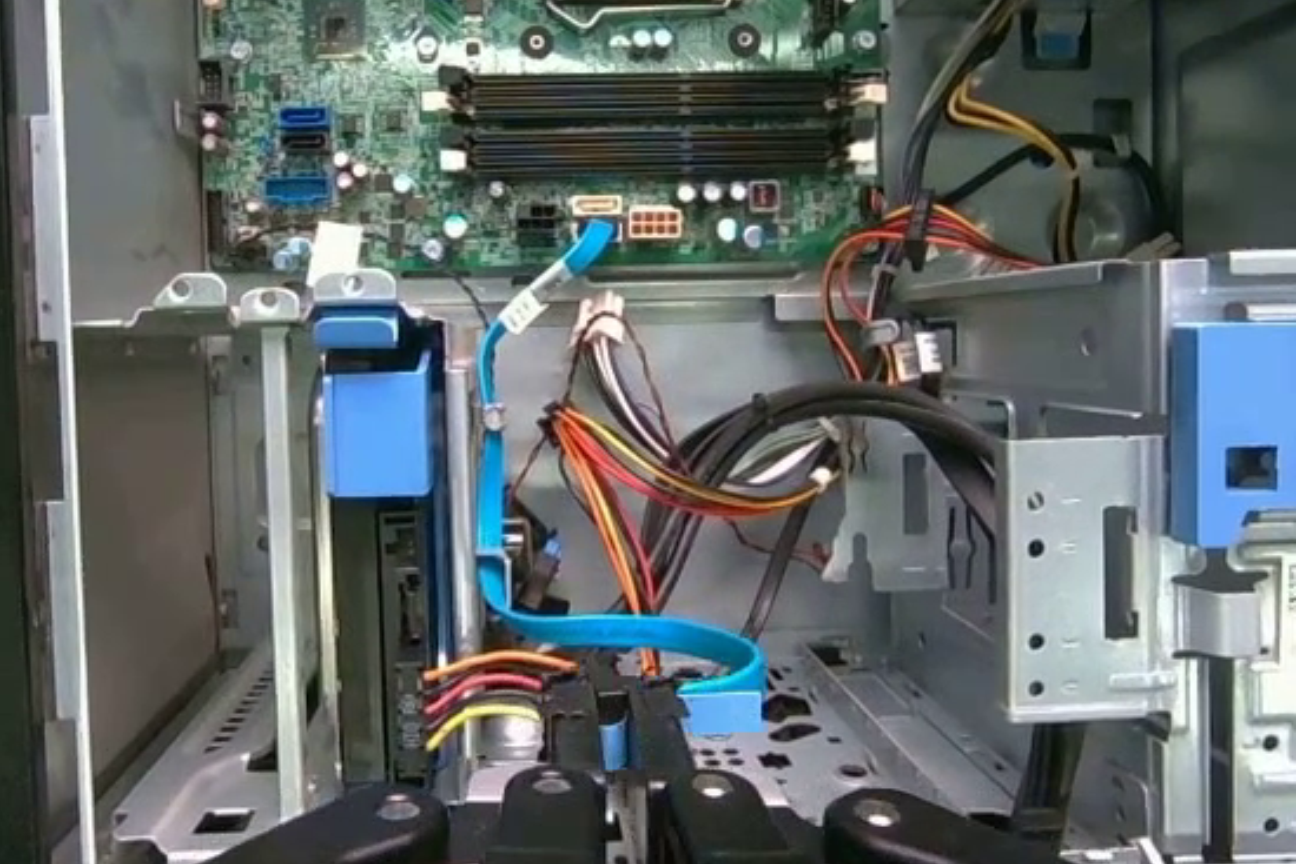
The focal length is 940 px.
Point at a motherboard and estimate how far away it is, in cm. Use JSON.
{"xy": [507, 15], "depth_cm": 33.9}
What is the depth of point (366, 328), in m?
0.192
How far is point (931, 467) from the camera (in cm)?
30.2
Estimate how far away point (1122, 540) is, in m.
0.198
